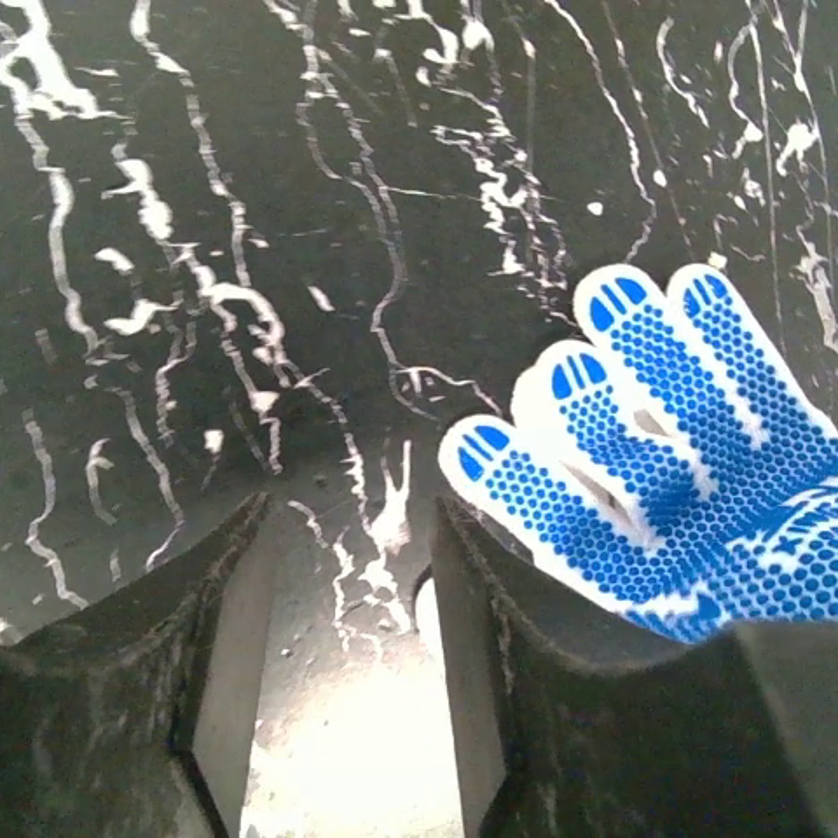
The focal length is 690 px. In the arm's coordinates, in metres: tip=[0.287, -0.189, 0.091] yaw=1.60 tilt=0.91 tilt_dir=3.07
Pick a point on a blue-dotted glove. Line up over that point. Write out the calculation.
Blue-dotted glove: at (667, 472)
Going straight down, the gripper lands at: (326, 489)
Offset right in the image ≈ 0.111 m
Offset up in the image ≈ 0.006 m
Image right, in the arm's axes = (cos(yaw), sin(yaw)) = (cos(1.60), sin(1.60)) = (-0.029, 1.000)
Image up, in the arm's axes = (-sin(yaw), cos(yaw)) = (-1.000, -0.029)
Move = offset right × image right + offset up × image up = 0.111 × (-0.029, 1.000) + 0.006 × (-1.000, -0.029) = (-0.009, 0.111) m
Goal = tip + move = (0.287, -0.189) + (-0.009, 0.111) = (0.278, -0.078) m
Length of the move = √((-0.009)² + 0.111²) = 0.111 m
Lined up before the move (within 0.02 m)? 0.111 ≥ 0.02, so no
